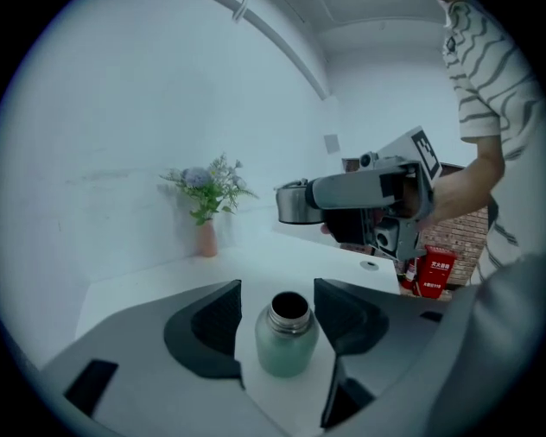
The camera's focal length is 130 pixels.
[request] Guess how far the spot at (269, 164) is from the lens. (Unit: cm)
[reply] 66.9cm
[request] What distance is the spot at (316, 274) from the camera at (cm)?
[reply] 35.9cm
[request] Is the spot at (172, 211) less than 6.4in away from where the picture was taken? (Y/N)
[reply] N
